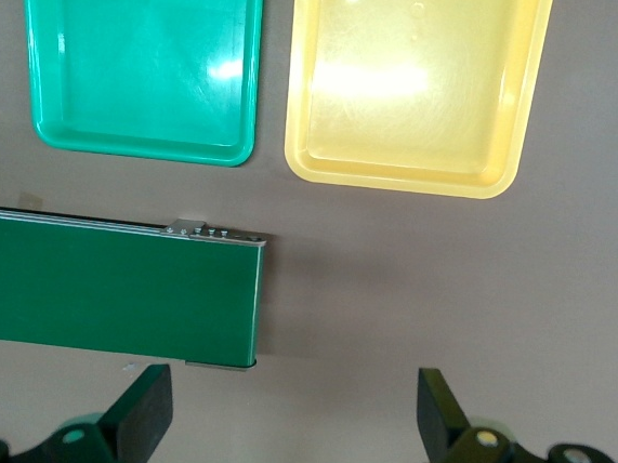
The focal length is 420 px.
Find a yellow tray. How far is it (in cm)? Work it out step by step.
Location: (416, 56)
Edges: (291, 66), (533, 82)
Apparent size = √((533 - 291)² + (82 - 66)²) = 243 px
True size ≈ 26.3 cm
Distance from the camera = focal length × true size / apparent size = 420 × 26.3 / 243 = 45.5 cm
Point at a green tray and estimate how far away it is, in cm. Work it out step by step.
Location: (144, 50)
Edges: (29, 65), (258, 65)
Apparent size = 258 - 29 = 229 px
True size ≈ 25.2 cm
Distance from the camera = focal length × true size / apparent size = 420 × 25.2 / 229 = 46.2 cm
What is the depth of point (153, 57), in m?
0.475
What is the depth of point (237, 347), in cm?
48.9
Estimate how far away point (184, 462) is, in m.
0.617
